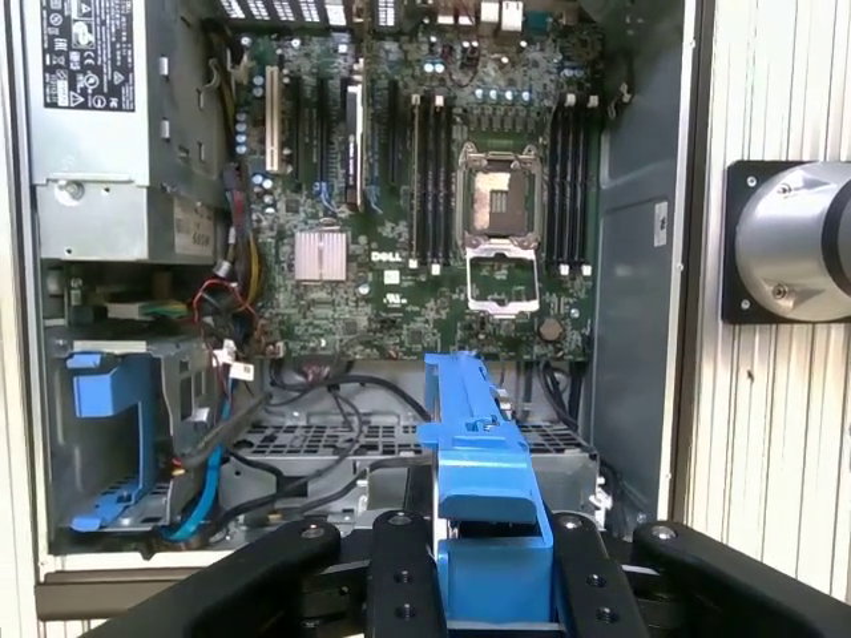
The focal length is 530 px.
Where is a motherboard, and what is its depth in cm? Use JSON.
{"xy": [420, 162], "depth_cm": 46.8}
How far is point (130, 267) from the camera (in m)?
0.393
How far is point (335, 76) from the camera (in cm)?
45.8
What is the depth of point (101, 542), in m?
0.328
